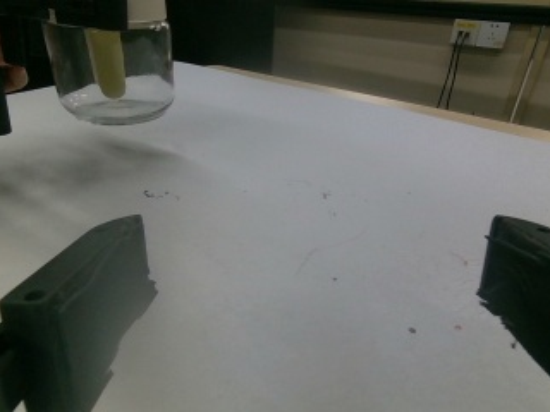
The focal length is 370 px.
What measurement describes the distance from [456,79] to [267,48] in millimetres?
694

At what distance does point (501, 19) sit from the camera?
1.18 meters

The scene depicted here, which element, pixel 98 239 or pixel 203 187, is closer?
pixel 98 239

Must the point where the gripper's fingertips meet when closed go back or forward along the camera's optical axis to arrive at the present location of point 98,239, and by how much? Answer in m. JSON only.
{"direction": "back", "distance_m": 0.037}

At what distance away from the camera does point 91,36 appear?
9.48 inches

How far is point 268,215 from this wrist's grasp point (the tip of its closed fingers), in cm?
14.0

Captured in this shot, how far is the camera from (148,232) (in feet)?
0.78

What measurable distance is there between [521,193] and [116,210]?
29.5cm

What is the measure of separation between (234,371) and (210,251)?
80 millimetres

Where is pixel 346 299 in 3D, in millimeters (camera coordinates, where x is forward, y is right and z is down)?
(188, 36, 47)

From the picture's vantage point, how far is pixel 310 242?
22.7 centimetres

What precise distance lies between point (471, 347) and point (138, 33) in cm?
27.0

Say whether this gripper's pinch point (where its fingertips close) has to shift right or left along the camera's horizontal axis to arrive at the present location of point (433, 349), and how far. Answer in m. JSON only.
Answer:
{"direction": "right", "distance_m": 0.060}

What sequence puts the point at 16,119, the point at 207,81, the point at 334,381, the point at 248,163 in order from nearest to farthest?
1. the point at 334,381
2. the point at 248,163
3. the point at 16,119
4. the point at 207,81

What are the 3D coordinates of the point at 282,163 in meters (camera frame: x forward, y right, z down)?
(0.316, 0.007, -0.036)

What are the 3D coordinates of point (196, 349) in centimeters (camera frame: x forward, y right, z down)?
(16.4, -3.4, 6.3)

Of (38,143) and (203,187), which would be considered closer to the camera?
(203,187)

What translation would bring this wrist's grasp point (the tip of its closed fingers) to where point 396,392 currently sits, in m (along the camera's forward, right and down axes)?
(0.034, 0.038, 0.067)

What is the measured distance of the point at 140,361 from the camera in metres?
0.16

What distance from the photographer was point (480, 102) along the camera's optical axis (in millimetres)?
1333

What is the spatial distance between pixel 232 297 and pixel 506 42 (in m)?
1.41

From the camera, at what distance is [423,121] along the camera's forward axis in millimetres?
403

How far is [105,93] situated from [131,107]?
0.063 ft

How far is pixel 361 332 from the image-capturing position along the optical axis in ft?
0.56

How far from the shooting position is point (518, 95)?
125.8 cm

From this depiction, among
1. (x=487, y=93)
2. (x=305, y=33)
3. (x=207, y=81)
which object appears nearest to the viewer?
(x=207, y=81)

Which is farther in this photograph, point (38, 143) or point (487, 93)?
point (487, 93)
